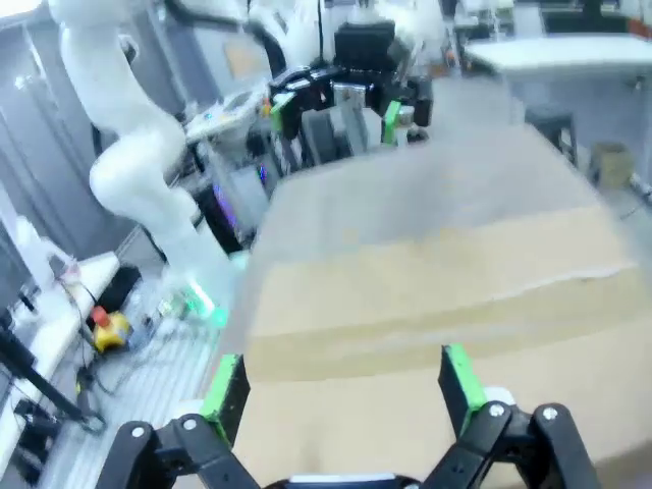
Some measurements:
> Which lies at the greater depth: point (579, 58) or point (477, 206)?
point (579, 58)
> At what distance from the camera does point (625, 181) appear, in cm?
about 163.8 centimeters
> What depth would a depth sensor at the camera report for point (223, 204), in cm?
about 228.6 centimeters
> For this photo, is point (93, 326) or point (282, 472) closer to the camera?
point (282, 472)
> Estimate, in the real 3D scene, the distance from point (32, 325) to point (93, 326). Give it in cm.
about 21.2 centimeters
> How far is it from point (579, 58) over to point (223, 204), in cm?
about 210.6 centimeters
